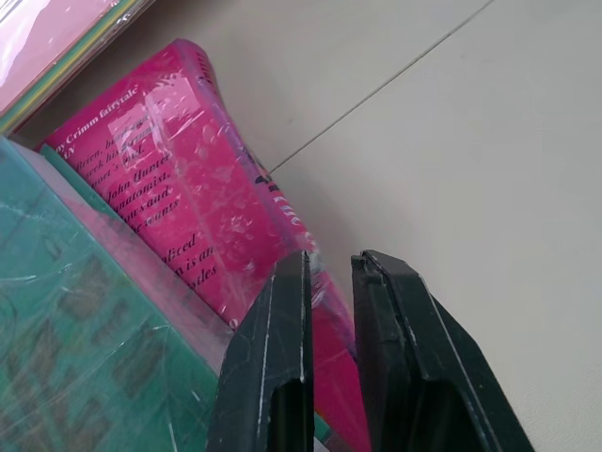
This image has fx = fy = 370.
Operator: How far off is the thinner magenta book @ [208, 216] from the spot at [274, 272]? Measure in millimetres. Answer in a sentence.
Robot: A string stretched from the spot at [274, 272] to the thinner magenta book @ [208, 216] would measure 56 mm.
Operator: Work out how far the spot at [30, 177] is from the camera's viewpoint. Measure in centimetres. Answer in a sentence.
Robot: From the lens, the spot at [30, 177] is about 11.8 cm away.
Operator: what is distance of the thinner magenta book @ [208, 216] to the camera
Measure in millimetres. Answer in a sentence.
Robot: Seen from the camera, the thinner magenta book @ [208, 216] lies at a depth of 129 mm.
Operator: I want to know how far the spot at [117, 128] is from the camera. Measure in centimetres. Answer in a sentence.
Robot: The z-distance from the camera to the spot at [117, 128] is 14.9 cm.
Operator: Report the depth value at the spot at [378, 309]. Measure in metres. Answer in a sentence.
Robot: The distance between the lens and the spot at [378, 309] is 0.071 m.
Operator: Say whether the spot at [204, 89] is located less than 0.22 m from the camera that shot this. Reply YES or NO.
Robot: YES.
